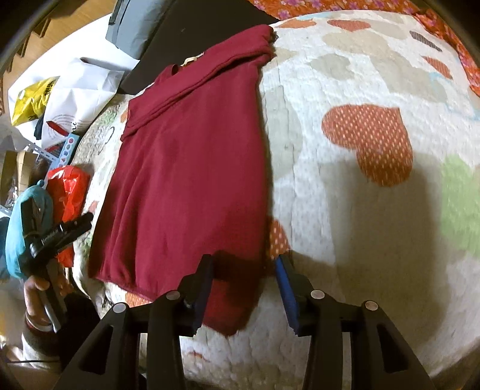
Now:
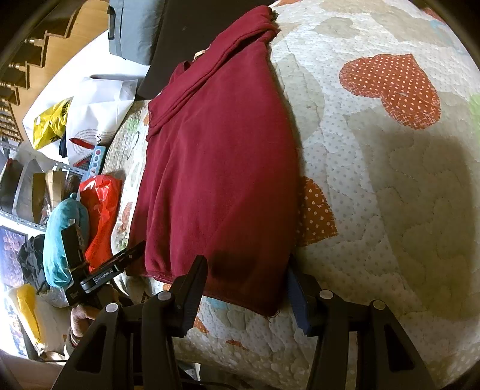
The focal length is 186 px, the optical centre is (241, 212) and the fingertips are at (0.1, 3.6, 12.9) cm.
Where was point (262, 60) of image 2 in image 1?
[251, 86]
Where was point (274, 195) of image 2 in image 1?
[241, 231]
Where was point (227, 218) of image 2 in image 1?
[195, 243]
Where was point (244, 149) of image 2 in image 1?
[217, 180]
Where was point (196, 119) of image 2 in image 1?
[174, 133]
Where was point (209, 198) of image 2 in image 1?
[179, 219]
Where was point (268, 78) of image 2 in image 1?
[253, 108]
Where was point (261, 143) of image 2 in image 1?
[234, 178]
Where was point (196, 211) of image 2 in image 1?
[165, 230]
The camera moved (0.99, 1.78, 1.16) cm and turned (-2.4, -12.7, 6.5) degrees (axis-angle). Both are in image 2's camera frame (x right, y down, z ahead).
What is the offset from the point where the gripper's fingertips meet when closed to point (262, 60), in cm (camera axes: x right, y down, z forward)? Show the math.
Match in image 1: (251, 86)
Lens distortion: too large to triangulate
Estimated depth ≈ 16.9 cm
Right of the camera ≈ 2.6 cm
Down from the camera ≈ -18.6 cm
From the fingertips = (right, down, depth) - fingertips = (2.6, -18.6, 16.9) - (0.1, 3.6, 12.9) = (2.5, -22.2, 4.0) cm
Between the fingers? no
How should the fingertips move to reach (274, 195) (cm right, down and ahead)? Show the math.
Match in image 1: (241, 231)
Lens distortion: small
Corrected for the turn = (241, 231) rotated by (2.4, 12.7, -6.5) degrees = (285, 221)
Parallax in y = 221 - 195 = 26 px
Pixels from centre = 221 - 212 = 9 px
Depth = (focal length · move down - pixels from centre · move ahead) / parallax = (186 · 1.78 - 9 · 1.16) / 26 = (331.08 - 10.44) / 26 = 320.64 / 26 = 12.3 cm
Right of the camera = (x - centre x) · depth / focal length = (274 - 241) · 12.3 / 186 = 2.2 cm
Down from the camera = (y - centre y) · depth / focal length = (195 - 212) · 12.3 / 186 = -1.1 cm
From the fingertips = (right, down, depth) - fingertips = (2.2, -1.1, 12.3) - (0.1, 3.6, 12.9) = (2.1, -4.7, -0.6) cm
Between the fingers? no
